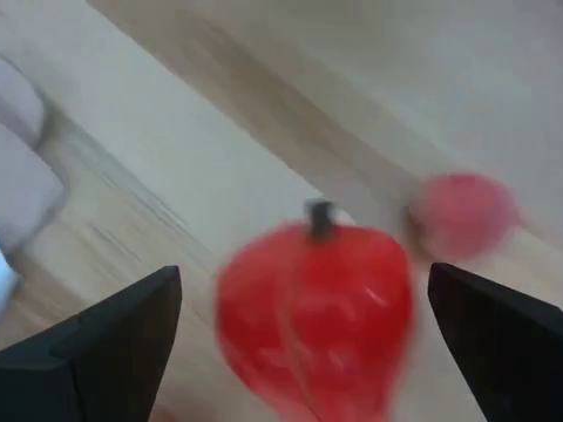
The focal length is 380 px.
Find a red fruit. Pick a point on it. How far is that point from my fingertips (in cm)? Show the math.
Where the fingertips would meet: pixel (306, 277), depth ≈ 10.9 cm
Red fruit: pixel (313, 291), depth ≈ 8.9 cm
Ahead = object depth − fingertip depth = 8.9 − 10.9 = -2.0 cm
Right of the fingertips ≈ 0.0 cm
Down from the fingertips ≈ 0.0 cm
Distance = √(ahead² + right² + down²) = √((-2.0)² + 0.0² + 0.0²) = 2.0 cm
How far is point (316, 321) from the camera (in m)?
0.086
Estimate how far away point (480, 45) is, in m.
0.152
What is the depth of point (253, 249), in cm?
10.5
